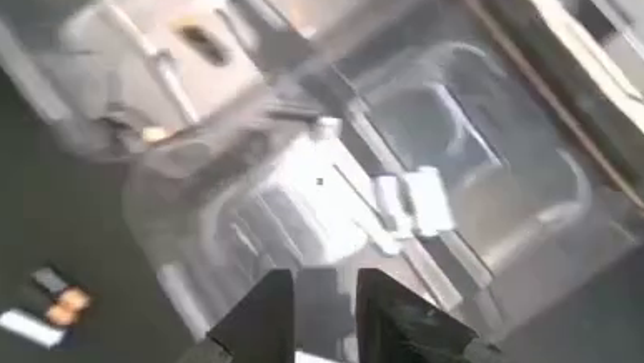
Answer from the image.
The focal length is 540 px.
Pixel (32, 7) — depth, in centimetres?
~38.6 centimetres

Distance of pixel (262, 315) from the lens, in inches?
~3.2 inches

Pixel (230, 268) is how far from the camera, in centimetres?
~35.1 centimetres

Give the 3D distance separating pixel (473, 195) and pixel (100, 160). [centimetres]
~25.3 centimetres

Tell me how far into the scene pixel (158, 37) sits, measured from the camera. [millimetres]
~382 millimetres

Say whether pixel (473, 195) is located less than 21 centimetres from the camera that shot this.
No

